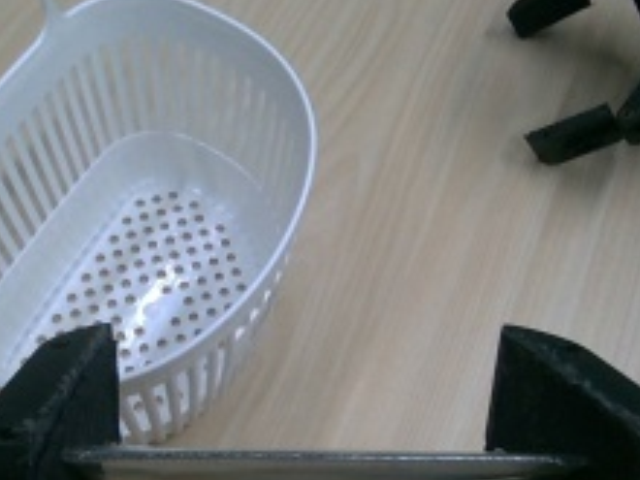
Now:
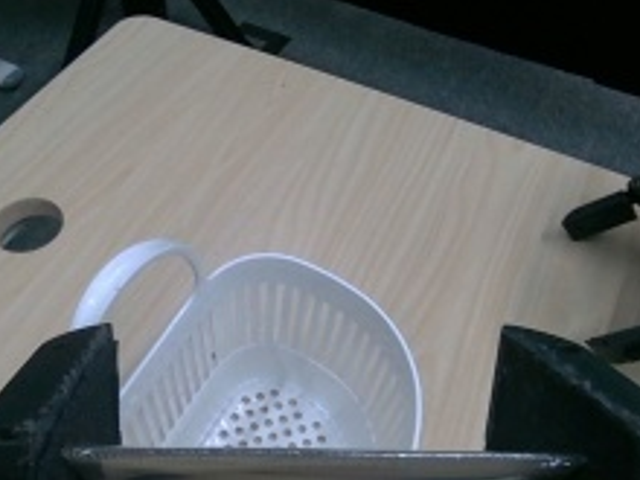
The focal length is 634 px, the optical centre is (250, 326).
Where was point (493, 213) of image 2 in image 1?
[432, 9]
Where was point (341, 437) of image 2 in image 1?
[247, 240]
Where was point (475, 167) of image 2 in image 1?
out of view
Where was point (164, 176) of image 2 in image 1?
out of view
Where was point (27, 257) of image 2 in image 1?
out of view
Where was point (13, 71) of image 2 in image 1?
out of view
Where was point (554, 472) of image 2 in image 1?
on the gripper
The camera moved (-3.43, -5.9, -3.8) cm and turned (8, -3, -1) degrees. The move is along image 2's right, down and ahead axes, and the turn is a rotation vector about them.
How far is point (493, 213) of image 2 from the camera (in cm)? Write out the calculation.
In image 1: (432, 9)
Lens distortion: small
Corrected for the turn = (432, 9) rotated by (-8, 3, 1) degrees = (462, 112)
Shift in y = 112 − 213 = -101 px
Pixels from centre = 112 − 326 = -214 px
Depth = (focal length × move down − pixels from centre × move ahead) ÷ shift = (634 × (-5.9) − (-214) × (-3.8)) ÷ (-101) = (-3740.6 − 813.2) ÷ (-101) = -4553.8 ÷ (-101) = 45.1 cm
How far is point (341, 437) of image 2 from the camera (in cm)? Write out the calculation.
In image 1: (247, 240)
Lens distortion: small
Corrected for the turn = (247, 240) rotated by (-8, 3, 1) degrees = (281, 329)
Shift in y = 329 − 437 = -108 px
Pixels from centre = 329 − 326 = 3 px
Depth = (focal length × move down − pixels from centre × move ahead) ÷ shift = (634 × (-5.9) − 3 × (-3.8)) ÷ (-108) = (-3740.6 − (-11.4)) ÷ (-108) = -3729.2 ÷ (-108) = 34.5 cm
